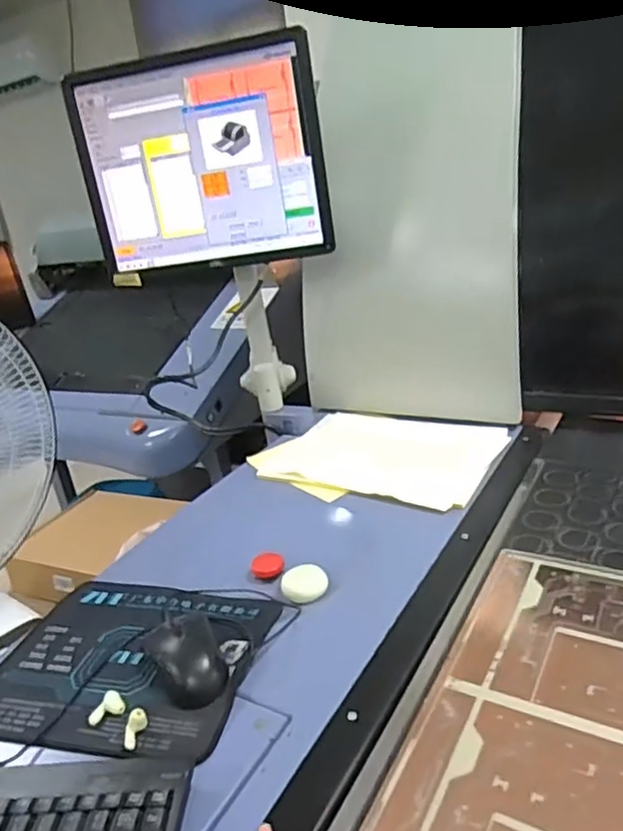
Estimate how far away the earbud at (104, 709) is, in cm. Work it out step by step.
Endpoints: (87, 718), (125, 702)
True size ~ 3.5 cm
Size in the image = sqrt((125 - 87)**2 + (718 - 702)**2) = 41 px
Focal length ~ 630 px
Depth = focal length * true size / size in the image = 630 * 3.5 / 41 = 53.8 cm
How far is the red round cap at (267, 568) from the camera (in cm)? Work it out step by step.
Endpoints: (249, 567), (284, 566)
True size ~ 4.2 cm
Size in the image = sqrt((284 - 249)**2 + (567 - 566)**2) = 35 px
Depth = focal length * true size / size in the image = 630 * 4.2 / 35 = 75.6 cm
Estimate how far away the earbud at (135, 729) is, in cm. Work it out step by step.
Endpoints: (141, 708), (128, 751)
True size ~ 3.7 cm
Size in the image = sqrt((141 - 128)**2 + (751 - 708)**2) = 45 px
Depth = focal length * true size / size in the image = 630 * 3.7 / 45 = 51.8 cm
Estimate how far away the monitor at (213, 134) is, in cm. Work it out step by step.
Endpoints: (85, 187), (322, 140)
True size ~ 36.8 cm
Size in the image = sqrt((322 - 85)**2 + (187 - 140)**2) = 242 px
Depth = focal length * true size / size in the image = 630 * 36.8 / 242 = 95.8 cm
